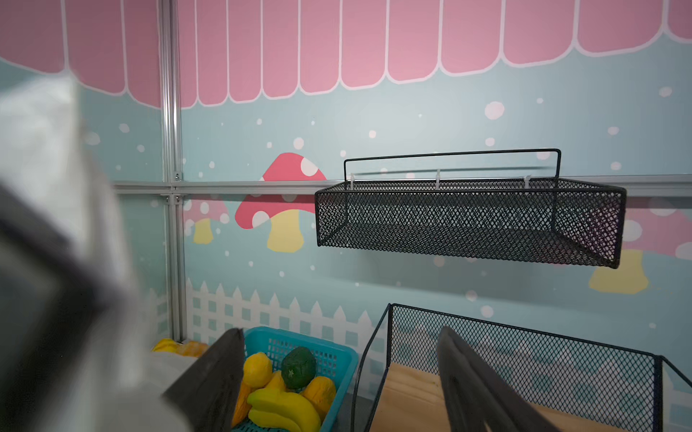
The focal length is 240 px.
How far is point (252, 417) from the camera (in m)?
0.438
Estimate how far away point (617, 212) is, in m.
0.257
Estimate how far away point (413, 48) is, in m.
0.492
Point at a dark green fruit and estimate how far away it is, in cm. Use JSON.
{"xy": [298, 367], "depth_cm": 46.3}
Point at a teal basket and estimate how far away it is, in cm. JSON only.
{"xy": [337, 359], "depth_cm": 49.2}
